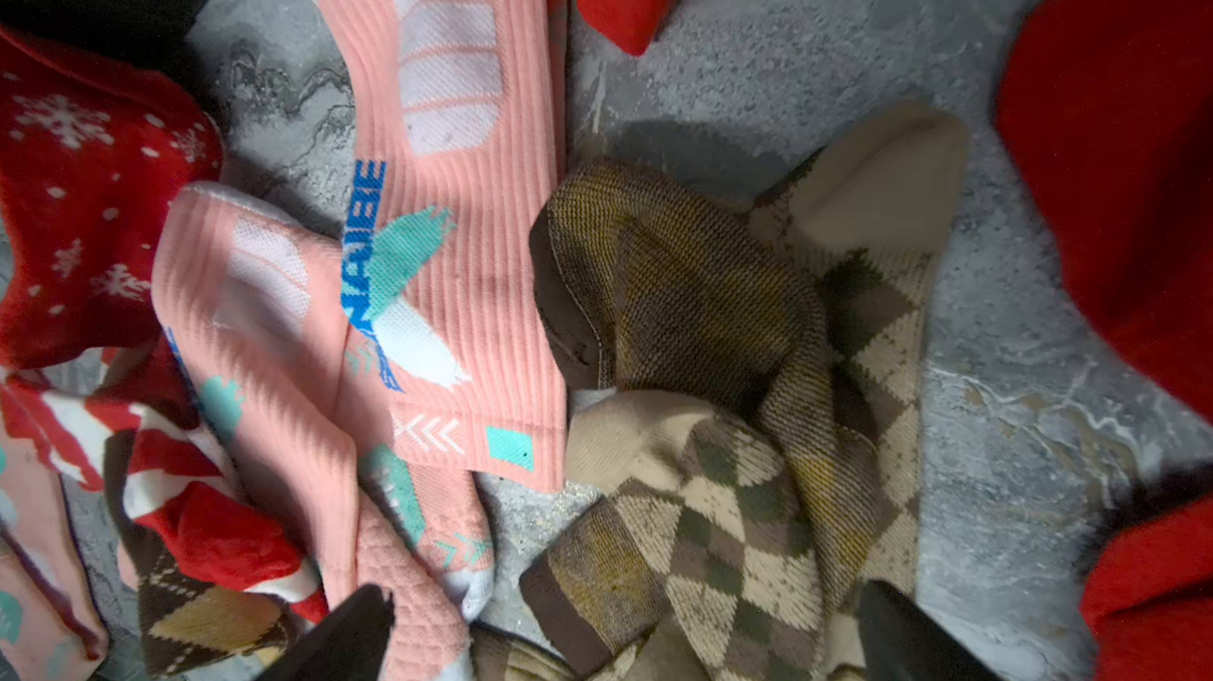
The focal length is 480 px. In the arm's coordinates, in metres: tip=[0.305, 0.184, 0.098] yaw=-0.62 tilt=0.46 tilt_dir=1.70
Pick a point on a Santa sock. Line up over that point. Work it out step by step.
Santa sock: at (94, 137)
Going straight down, the gripper lands at: (691, 495)
Offset right in the image ~ -0.232 m
Offset up in the image ~ 0.111 m
Image right, in the arm's axes = (cos(yaw), sin(yaw)) = (cos(-0.62), sin(-0.62)) = (0.814, -0.581)
Image up, in the arm's axes = (-sin(yaw), cos(yaw)) = (0.581, 0.814)
Move = offset right * image right + offset up * image up = -0.232 * (0.814, -0.581) + 0.111 * (0.581, 0.814) = (-0.124, 0.225) m
New position = tip + move = (0.305, 0.184) + (-0.124, 0.225) = (0.181, 0.409) m
Distance to move = sqrt((-0.124)**2 + 0.225**2) = 0.257 m
Lined up before moving (within 0.02 m)? 0.257 >= 0.02, so no
